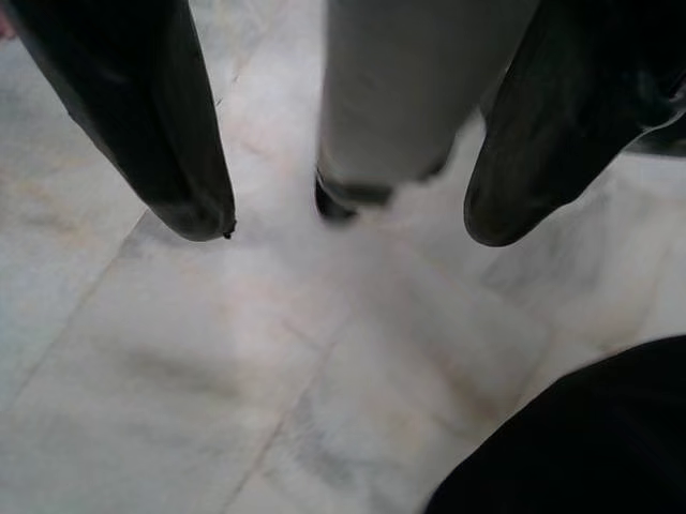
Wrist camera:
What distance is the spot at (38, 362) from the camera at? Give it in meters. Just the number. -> 0.575
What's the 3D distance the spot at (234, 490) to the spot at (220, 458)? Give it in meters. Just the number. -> 0.048
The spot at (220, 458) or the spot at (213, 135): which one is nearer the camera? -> spot at (213, 135)
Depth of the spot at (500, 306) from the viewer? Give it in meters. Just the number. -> 0.620
